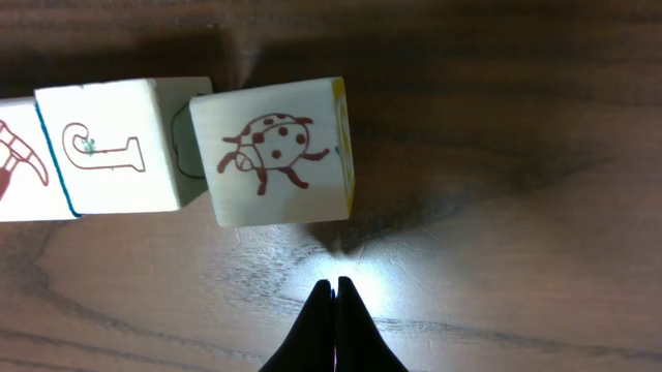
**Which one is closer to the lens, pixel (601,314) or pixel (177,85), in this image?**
Pixel (177,85)

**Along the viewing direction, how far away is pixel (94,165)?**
7.7 centimeters

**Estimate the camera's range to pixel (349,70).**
9.2 centimeters

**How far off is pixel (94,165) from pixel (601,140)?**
12.8 centimeters

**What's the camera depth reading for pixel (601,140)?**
8.9 centimeters

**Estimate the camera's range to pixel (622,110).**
8.6 centimeters

